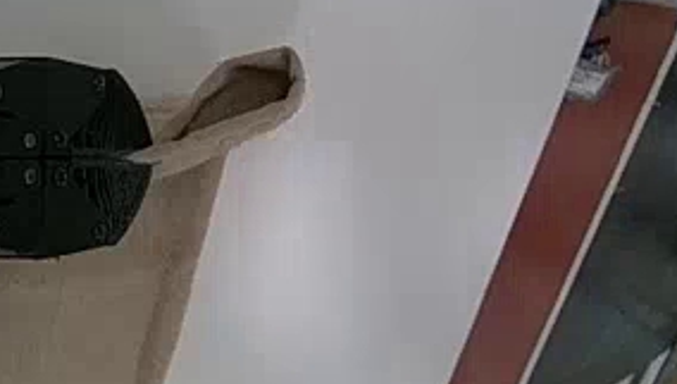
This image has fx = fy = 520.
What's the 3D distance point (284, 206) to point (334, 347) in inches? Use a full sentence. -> The Euclidean distance from point (284, 206) to point (334, 347) measures 7.1 in.
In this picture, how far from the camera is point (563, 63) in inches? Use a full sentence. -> In camera coordinates, point (563, 63) has a depth of 20.2 in.
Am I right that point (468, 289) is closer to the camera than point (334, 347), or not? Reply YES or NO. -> NO.
